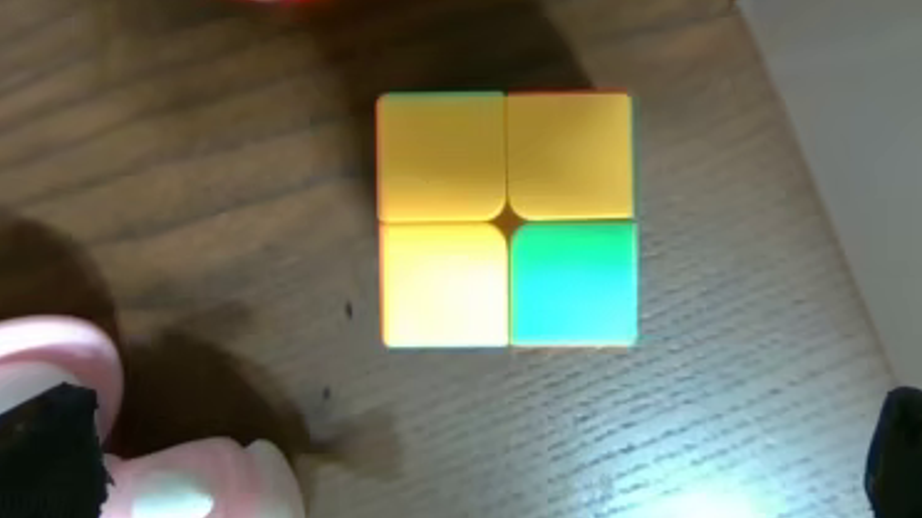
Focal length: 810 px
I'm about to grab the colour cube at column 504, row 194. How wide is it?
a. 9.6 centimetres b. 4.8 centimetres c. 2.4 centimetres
b
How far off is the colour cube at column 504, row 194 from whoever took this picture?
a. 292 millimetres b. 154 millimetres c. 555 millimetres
b
